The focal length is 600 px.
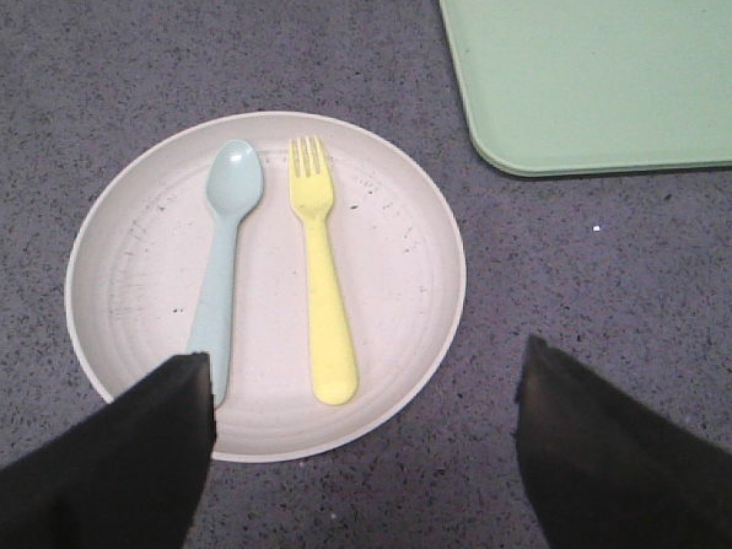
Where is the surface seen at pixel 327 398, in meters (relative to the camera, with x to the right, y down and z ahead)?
(-0.019, 0.060, 0.293)

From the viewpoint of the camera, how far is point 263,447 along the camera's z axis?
27.3cm

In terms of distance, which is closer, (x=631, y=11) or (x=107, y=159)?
(x=107, y=159)

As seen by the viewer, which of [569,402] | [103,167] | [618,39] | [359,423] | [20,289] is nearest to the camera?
[569,402]

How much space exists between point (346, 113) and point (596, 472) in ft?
1.12

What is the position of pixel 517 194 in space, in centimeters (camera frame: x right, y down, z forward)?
(9.3, -4.9, 36.7)

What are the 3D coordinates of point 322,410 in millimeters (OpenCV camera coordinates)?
(-21, 66, 296)

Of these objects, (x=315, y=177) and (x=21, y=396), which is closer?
(x=21, y=396)

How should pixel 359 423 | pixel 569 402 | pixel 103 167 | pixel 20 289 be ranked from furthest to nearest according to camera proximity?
1. pixel 103 167
2. pixel 20 289
3. pixel 359 423
4. pixel 569 402

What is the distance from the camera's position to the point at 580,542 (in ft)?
0.29

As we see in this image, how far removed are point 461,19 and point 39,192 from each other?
30.8 cm

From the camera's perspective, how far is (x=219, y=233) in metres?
0.33

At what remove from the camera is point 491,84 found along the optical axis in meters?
0.41

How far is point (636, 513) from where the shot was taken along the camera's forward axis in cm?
7.7

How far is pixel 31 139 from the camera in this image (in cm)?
37.0

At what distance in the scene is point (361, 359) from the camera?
31.1cm

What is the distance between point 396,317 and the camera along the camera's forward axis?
32.3 cm

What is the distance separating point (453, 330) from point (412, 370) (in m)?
0.03

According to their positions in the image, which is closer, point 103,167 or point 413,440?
point 413,440

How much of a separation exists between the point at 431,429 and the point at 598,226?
15.9 centimetres

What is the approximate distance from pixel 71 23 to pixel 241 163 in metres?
0.18

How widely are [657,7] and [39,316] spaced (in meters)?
0.47

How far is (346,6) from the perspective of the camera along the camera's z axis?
0.44m
